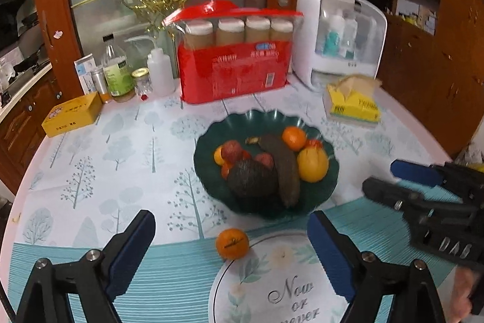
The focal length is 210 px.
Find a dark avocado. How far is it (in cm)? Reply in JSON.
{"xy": [251, 178], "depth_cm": 26.0}
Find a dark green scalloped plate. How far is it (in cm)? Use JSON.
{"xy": [238, 127], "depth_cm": 39.7}
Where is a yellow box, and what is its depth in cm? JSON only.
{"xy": [79, 111], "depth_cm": 42.0}
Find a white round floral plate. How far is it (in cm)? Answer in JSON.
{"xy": [275, 307], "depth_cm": 19.1}
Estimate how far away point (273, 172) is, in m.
0.286
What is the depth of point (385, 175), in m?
0.318
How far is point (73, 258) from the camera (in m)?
0.221
